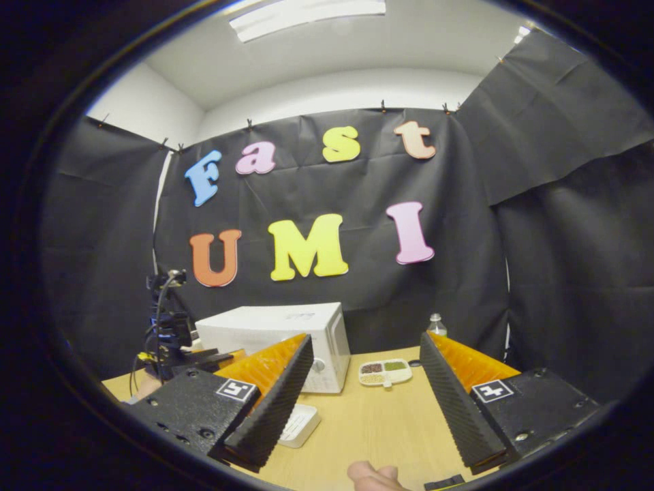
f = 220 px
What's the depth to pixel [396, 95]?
40.7 inches

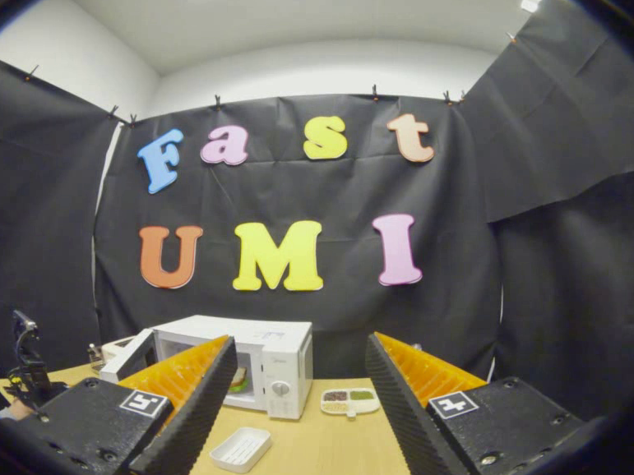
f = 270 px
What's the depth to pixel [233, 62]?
56.9 inches

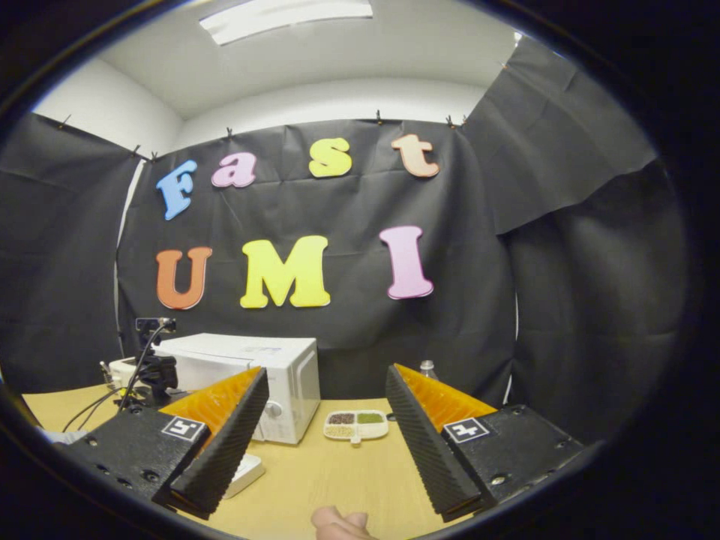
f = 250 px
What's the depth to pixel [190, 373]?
15.8 inches

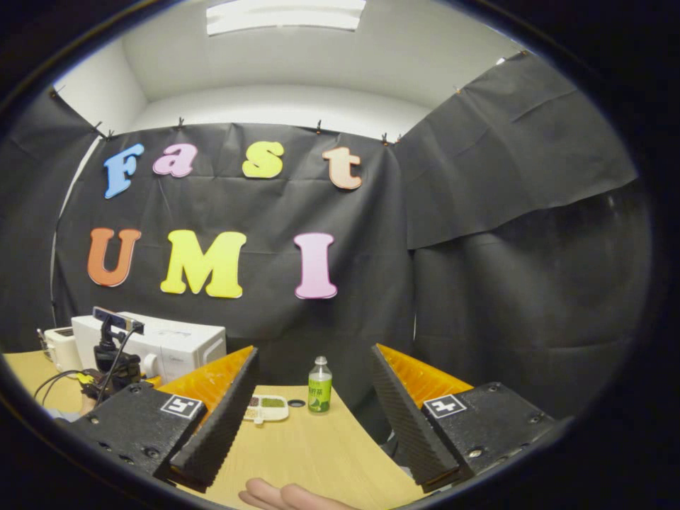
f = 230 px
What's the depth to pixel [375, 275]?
36.8 inches

